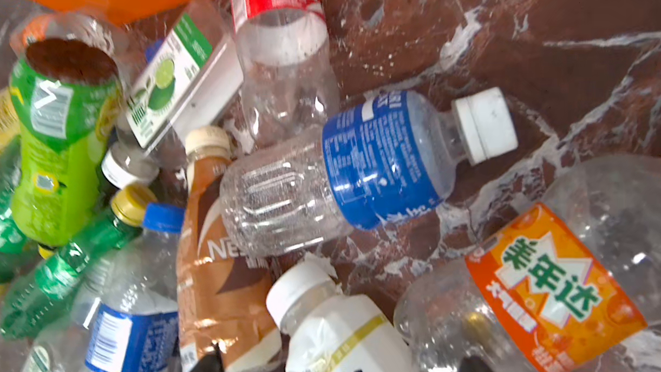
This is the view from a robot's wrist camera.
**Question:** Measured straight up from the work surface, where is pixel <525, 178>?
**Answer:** Its height is 0 millimetres.

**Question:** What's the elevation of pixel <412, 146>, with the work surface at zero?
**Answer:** Its height is 60 millimetres.

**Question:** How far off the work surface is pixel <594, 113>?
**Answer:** Its height is 0 millimetres.

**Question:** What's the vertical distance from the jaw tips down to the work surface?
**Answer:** I'd estimate 133 millimetres.

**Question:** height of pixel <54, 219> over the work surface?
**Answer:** Its height is 55 millimetres.

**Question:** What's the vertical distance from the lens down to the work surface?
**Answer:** The camera is at 223 millimetres.

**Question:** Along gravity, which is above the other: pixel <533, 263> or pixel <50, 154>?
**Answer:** Pixel <50, 154> is higher.

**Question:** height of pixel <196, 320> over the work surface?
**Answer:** It's 63 millimetres up.

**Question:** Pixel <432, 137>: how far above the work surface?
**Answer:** Its height is 51 millimetres.

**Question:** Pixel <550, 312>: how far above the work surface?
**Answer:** Its height is 61 millimetres.

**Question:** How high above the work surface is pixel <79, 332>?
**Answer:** It's 50 millimetres up.

